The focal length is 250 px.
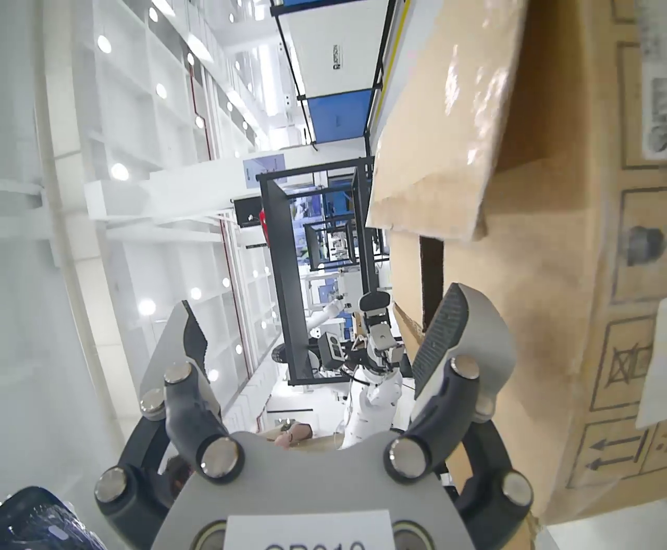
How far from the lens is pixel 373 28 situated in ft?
7.398

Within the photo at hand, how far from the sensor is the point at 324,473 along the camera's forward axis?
62 mm

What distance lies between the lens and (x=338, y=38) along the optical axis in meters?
2.346

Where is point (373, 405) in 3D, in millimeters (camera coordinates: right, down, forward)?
(103, 273, 556)

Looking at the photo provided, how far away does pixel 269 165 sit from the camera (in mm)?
3732

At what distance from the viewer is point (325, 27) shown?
2.212 meters

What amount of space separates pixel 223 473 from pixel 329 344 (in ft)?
1.374

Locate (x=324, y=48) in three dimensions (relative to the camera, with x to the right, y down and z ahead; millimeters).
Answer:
(-10, -2448, 2450)

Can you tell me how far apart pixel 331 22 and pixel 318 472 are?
3.267 metres

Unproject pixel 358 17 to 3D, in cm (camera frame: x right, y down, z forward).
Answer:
(30.5, -248.4, 213.2)

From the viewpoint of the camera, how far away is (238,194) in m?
3.810

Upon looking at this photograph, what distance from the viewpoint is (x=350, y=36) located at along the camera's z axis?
2.331 m

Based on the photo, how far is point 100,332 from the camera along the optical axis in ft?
10.652

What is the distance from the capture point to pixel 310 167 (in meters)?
0.850

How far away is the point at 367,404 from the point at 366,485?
550mm
